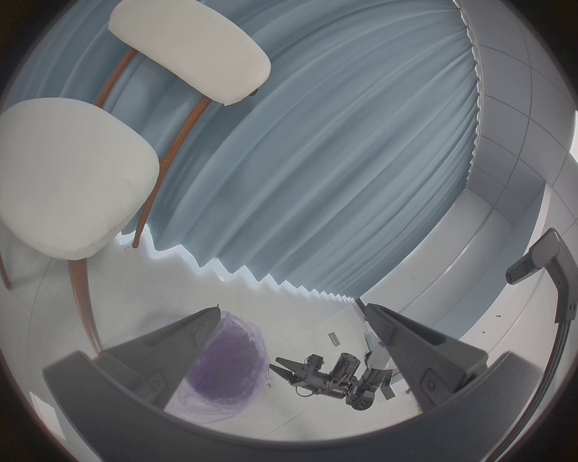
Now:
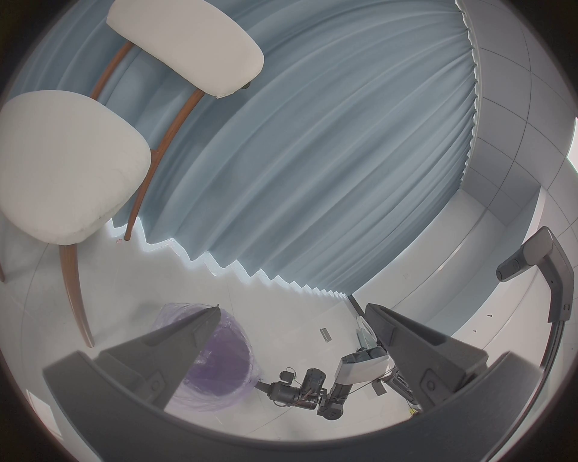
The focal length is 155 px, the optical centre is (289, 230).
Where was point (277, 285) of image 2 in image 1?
[285, 290]
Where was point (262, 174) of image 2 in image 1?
[270, 181]
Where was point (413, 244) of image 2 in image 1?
[421, 246]
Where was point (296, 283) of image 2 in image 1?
[304, 287]
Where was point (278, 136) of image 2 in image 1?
[286, 142]
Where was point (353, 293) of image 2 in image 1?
[361, 297]
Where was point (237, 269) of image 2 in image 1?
[245, 275]
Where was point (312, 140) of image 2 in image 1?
[319, 145]
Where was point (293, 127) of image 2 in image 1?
[300, 133]
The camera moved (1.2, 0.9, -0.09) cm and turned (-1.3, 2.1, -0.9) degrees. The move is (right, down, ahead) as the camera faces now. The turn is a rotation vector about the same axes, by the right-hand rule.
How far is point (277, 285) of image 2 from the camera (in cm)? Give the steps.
In image 1: (285, 290)
Lens distortion: small
Corrected for the turn = (285, 290) rotated by (1.3, -2.1, 0.9) degrees = (278, 286)
Parallax in x = 278 - 277 = 1 px, too small to triangulate
Depth by eye ≈ 113.3 cm
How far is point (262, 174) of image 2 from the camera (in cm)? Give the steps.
In image 1: (270, 181)
Lens distortion: small
Corrected for the turn = (270, 181) rotated by (1.3, -2.1, 0.9) degrees = (265, 176)
Parallax in x = 265 - 262 = 3 px, too small to triangulate
Depth by eye ≈ 52.6 cm
